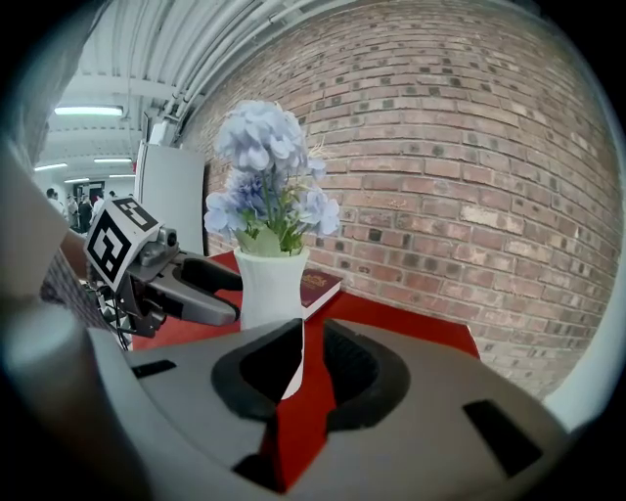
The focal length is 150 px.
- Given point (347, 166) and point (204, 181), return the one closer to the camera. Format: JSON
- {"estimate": "point (347, 166)"}
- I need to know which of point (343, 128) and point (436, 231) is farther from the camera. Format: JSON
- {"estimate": "point (343, 128)"}
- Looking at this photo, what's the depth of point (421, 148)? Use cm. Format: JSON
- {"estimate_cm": 33.6}
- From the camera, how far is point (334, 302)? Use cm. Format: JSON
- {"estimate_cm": 47.1}
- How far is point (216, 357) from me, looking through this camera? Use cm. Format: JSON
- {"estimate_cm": 5.0}
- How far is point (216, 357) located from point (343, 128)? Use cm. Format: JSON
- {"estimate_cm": 65.3}
